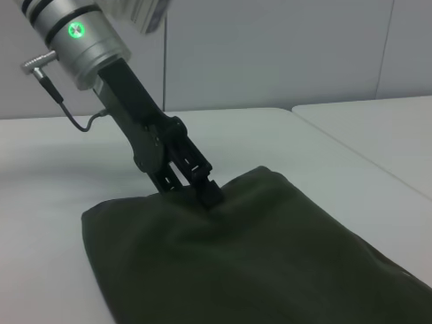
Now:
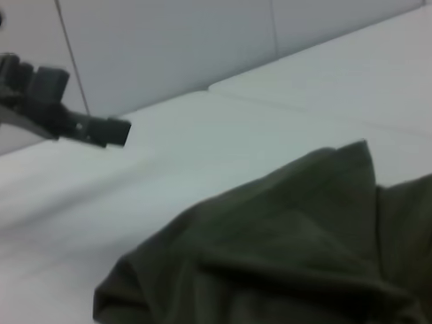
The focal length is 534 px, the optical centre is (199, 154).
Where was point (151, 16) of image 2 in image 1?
[258, 21]
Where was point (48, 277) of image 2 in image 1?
[66, 279]
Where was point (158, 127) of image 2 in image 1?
[227, 139]
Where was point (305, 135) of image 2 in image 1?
[379, 207]
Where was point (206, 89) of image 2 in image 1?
[289, 109]
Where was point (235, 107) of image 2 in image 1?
[312, 143]
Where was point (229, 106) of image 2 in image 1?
[307, 140]
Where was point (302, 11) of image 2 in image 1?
[416, 59]
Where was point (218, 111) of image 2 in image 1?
[294, 141]
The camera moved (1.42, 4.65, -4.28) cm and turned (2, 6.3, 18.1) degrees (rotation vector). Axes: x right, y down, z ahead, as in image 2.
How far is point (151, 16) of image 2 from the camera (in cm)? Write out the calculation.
Match in image 1: (258, 21)
Lens distortion: small
Without the rotation = (258, 21) rotated by (-2, -6.3, -18.1) degrees = (159, 38)
Disparity in y = 38 − 16 = 22 px
Pixels from centre = 38 − 154 = -116 px
Depth = (focal length × move down − pixels from centre × move ahead) ÷ disparity = (534 × 4.65 − (-116) × (-4.28)) ÷ 22 = (2483.1 − 496.48) ÷ 22 = 1986.62 ÷ 22 = 90.3 cm
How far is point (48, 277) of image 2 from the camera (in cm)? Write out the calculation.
Match in image 1: (66, 279)
Lens distortion: small
Without the rotation = (66, 279) rotated by (-2, -6.3, -18.1) degrees = (52, 349)
Disparity in y = 349 − 277 = 72 px
Pixels from centre = 349 − 154 = 195 px
Depth = (focal length × move down − pixels from centre × move ahead) ÷ disparity = (534 × 4.65 − 195 × (-4.28)) ÷ 72 = (2483.1 − (-834.6)) ÷ 72 = 3317.7 ÷ 72 = 46.1 cm
